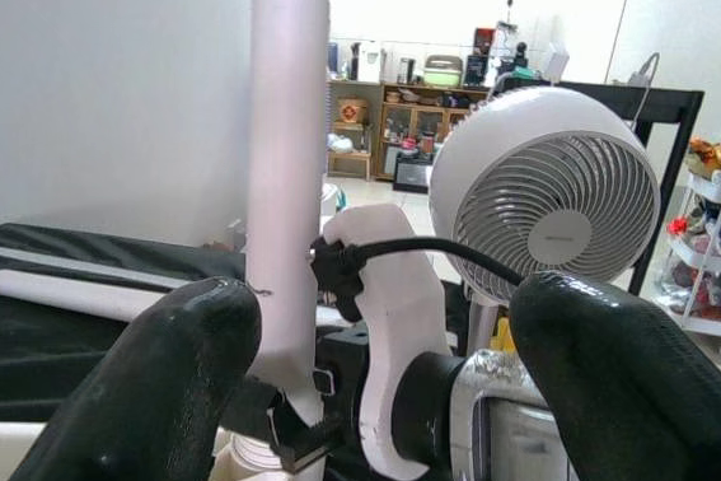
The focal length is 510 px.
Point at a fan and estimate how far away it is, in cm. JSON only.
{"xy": [543, 180], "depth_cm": 44.8}
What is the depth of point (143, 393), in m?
0.061
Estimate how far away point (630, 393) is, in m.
0.067
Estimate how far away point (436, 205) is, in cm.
50.1
